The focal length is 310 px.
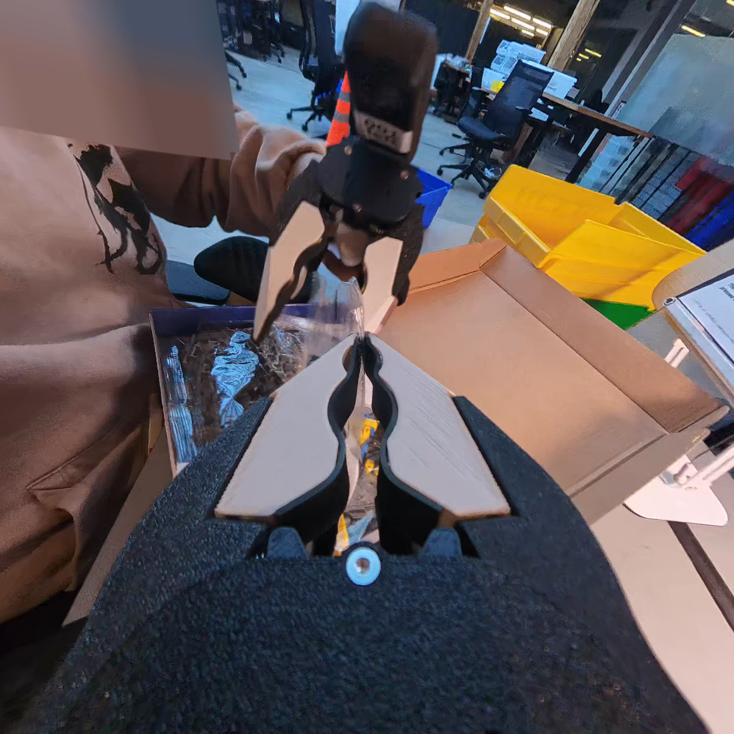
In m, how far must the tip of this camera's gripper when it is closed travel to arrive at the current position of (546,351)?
0.323

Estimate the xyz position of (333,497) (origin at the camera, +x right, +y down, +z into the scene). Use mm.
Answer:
(-8, 30, 70)

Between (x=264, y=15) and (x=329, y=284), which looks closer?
(x=329, y=284)

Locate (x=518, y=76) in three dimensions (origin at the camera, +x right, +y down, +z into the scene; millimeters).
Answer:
(1547, -2956, 3136)

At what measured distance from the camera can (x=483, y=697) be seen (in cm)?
3.9

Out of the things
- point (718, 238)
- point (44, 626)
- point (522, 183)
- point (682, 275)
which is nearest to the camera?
point (44, 626)

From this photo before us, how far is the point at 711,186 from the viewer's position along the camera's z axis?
358.5 cm

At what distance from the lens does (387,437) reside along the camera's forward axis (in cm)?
8.6

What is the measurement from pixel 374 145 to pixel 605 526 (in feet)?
1.467

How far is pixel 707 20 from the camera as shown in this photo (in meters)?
3.711

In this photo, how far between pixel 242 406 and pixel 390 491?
0.234m

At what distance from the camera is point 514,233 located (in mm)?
486

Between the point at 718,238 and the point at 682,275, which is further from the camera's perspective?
the point at 718,238

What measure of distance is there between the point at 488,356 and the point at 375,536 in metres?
0.243

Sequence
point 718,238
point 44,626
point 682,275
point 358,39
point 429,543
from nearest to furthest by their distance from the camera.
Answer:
point 429,543
point 358,39
point 44,626
point 682,275
point 718,238

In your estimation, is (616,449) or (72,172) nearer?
(72,172)

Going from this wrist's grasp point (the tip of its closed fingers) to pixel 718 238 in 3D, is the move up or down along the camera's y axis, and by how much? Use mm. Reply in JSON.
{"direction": "up", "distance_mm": 1479}

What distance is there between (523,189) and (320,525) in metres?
0.662

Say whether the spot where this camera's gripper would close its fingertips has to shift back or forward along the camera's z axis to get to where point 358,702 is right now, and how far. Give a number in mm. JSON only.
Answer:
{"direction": "back", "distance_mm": 114}

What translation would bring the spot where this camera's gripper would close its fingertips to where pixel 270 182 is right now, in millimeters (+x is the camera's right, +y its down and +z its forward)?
(-97, -172, 158)

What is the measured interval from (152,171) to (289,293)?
0.904 ft

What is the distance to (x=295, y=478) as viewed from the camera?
70 millimetres

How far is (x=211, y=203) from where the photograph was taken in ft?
1.234

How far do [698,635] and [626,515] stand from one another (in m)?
0.107

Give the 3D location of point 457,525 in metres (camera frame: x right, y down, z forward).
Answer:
(0.018, 0.032, 0.062)

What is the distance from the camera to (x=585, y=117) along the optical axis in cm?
270.1

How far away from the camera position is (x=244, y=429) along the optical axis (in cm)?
8.3
